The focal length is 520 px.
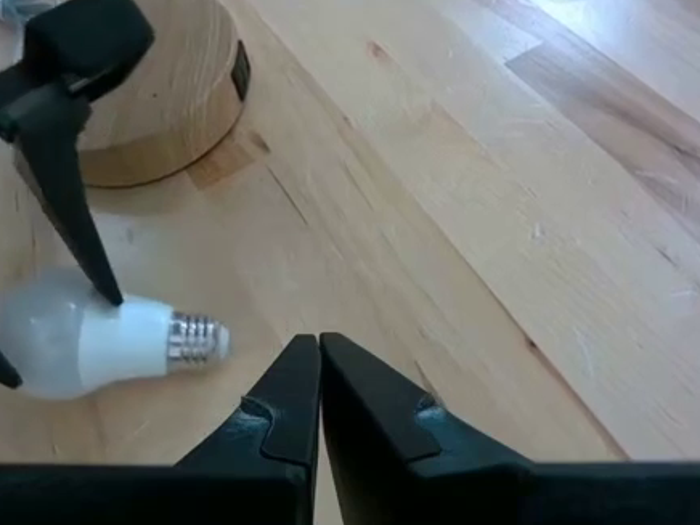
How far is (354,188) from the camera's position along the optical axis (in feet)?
0.906

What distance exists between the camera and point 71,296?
0.208 m

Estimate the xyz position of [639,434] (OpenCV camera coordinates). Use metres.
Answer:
(0.109, 0.066, 0.213)

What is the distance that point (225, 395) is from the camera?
0.228m

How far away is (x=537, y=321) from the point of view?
0.776 feet

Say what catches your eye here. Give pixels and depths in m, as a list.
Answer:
- lightbulb [93, 344]: 0.200 m

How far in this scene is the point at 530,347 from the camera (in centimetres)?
23.1

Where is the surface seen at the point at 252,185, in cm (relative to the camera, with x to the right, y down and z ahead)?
(-5.3, -4.2, 28.2)

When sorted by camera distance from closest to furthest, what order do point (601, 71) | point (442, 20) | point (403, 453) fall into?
point (403, 453)
point (601, 71)
point (442, 20)

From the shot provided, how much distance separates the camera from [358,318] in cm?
24.2

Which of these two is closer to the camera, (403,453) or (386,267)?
(403,453)

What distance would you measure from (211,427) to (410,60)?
0.770 feet

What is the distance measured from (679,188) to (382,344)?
0.518 feet

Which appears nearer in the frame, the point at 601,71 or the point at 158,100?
the point at 158,100

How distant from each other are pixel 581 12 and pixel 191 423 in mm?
315

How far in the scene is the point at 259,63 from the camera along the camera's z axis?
1.075 ft

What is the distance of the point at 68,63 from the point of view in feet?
0.559

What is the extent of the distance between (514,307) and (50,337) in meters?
0.198
